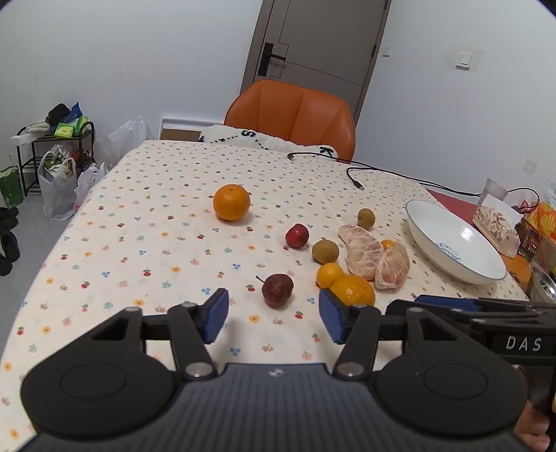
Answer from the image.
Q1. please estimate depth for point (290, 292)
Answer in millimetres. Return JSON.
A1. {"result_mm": 201}

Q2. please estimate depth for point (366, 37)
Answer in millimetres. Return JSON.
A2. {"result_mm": 1377}

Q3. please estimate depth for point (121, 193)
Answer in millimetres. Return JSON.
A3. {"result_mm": 285}

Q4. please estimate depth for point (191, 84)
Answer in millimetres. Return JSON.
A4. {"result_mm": 1397}

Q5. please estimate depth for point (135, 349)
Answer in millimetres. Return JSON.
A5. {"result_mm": 62}

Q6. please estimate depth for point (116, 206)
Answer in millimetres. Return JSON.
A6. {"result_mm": 261}

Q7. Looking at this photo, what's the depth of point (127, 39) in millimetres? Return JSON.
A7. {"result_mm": 1082}

